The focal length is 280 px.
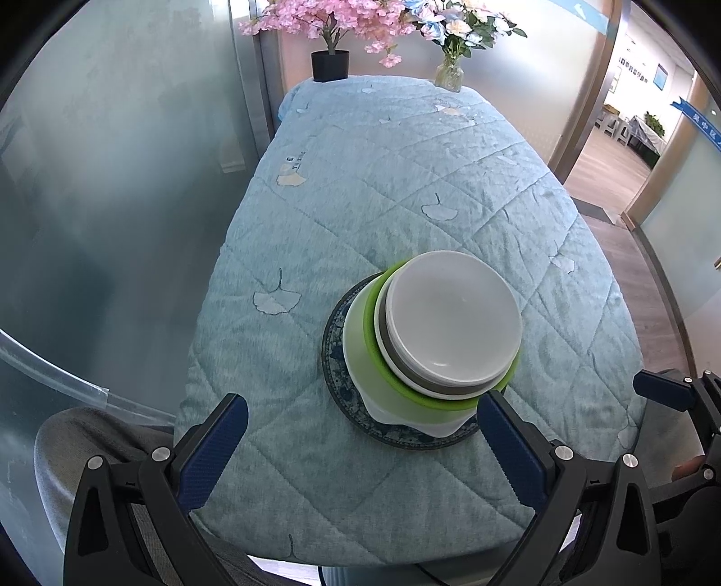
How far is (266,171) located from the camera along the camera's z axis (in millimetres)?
421

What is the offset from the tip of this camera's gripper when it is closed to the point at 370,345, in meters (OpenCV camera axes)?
(0.008, -0.009, 0.068)

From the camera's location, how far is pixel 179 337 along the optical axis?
777 millimetres

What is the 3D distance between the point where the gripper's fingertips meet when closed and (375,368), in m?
0.078

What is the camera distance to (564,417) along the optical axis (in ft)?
0.774

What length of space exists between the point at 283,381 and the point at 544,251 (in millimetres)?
391

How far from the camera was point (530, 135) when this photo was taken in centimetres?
97.6

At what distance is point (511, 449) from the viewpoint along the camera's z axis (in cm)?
7.7

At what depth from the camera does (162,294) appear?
761mm

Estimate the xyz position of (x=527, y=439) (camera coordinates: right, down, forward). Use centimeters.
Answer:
(5.5, 4.2, 7.1)

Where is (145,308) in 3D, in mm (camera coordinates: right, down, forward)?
(-678, -3, 696)

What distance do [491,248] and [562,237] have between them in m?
0.168

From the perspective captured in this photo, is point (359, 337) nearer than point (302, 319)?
Yes

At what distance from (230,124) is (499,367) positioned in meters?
1.176

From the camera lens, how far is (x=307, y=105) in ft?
1.927

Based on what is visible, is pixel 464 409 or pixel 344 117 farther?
pixel 344 117

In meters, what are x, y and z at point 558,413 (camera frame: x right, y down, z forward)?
(0.225, 0.117, 0.239)

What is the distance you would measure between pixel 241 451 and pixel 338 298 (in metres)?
0.184

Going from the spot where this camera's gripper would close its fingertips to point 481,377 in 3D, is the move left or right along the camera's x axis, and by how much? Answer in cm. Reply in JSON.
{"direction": "right", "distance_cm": 8.2}

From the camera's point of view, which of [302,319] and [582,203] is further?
[582,203]

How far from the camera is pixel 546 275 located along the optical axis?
1.051 ft

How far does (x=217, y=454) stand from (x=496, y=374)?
171 millimetres

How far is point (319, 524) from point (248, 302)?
237 mm

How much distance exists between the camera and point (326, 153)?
0.450 meters

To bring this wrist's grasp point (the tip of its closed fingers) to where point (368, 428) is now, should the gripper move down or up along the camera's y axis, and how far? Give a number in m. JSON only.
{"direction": "down", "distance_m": 0.067}

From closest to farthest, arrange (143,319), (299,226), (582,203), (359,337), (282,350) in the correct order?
(359,337)
(282,350)
(299,226)
(143,319)
(582,203)

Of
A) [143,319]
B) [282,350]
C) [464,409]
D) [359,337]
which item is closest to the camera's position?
[464,409]
